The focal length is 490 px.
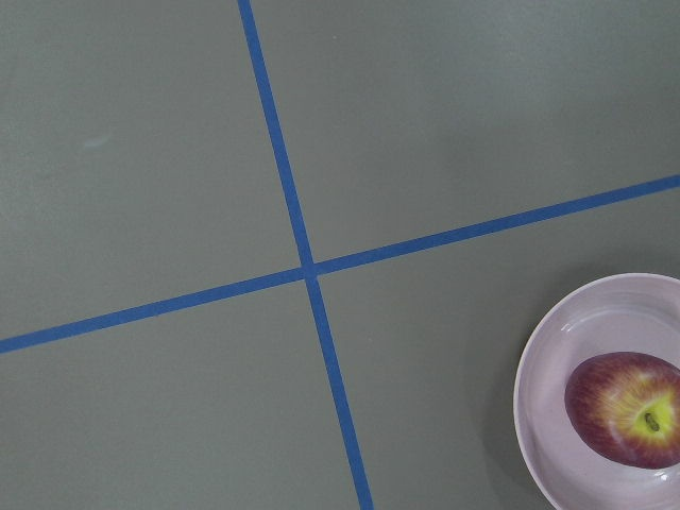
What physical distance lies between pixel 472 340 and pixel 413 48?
24.9 centimetres

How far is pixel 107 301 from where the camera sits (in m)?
0.39

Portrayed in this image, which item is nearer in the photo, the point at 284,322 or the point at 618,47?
the point at 284,322

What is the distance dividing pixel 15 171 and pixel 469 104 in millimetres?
375

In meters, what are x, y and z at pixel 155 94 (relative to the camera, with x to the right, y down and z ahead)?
(-0.152, -0.135, 0.407)

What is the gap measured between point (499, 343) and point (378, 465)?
134mm

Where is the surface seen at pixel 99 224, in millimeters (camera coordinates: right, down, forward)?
(-191, -26, 392)

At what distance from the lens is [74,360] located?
379 millimetres

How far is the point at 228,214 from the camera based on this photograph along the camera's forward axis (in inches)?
15.62

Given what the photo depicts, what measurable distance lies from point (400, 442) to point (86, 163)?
1.094ft

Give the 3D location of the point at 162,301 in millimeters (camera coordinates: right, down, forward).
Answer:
(-140, 35, 387)

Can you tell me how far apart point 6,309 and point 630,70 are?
21.62 inches

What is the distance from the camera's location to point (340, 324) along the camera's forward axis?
0.39 metres

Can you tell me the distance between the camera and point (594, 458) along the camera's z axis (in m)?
0.38

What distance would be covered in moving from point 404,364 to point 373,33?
278 mm

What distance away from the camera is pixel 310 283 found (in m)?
0.39

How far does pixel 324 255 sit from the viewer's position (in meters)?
0.40

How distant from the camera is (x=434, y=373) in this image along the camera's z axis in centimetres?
38.8

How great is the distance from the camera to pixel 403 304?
0.39 m
